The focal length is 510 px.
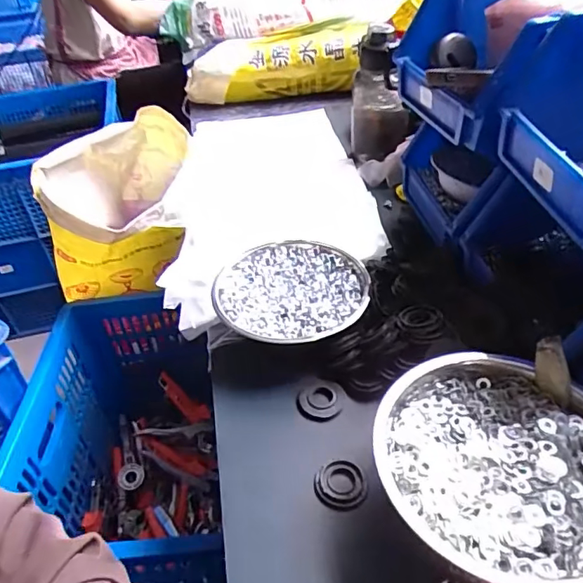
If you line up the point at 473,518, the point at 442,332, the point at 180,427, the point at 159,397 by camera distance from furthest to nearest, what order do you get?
the point at 159,397 → the point at 180,427 → the point at 442,332 → the point at 473,518

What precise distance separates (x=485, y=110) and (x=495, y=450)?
0.320 meters

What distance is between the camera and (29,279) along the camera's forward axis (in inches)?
52.80

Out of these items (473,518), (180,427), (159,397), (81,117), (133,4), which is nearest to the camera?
(473,518)

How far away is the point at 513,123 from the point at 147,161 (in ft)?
2.550

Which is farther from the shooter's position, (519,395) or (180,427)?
(180,427)

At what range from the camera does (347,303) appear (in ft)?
1.813

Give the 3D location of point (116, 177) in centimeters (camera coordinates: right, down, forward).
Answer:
(-35.8, -23.4, 105.4)

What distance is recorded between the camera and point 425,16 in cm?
63.9

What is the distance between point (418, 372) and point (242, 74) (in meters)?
0.863

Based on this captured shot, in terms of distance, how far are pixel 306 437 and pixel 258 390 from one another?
0.078 m

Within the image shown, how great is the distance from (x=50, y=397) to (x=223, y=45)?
2.750 feet

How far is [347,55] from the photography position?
110.0 cm

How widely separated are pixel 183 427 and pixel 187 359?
5.40 inches

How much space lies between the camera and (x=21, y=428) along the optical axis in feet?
2.617

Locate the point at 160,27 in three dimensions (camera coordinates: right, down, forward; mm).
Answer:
(-303, -612, 1192)

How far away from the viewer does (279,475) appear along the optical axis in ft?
1.467

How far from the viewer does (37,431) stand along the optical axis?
0.825 meters

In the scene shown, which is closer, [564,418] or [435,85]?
[564,418]

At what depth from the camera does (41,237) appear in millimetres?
1275

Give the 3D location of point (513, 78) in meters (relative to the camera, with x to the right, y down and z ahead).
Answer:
(0.207, -0.199, 0.480)

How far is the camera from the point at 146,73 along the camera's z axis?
5.504 ft

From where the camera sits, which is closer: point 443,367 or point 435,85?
point 443,367
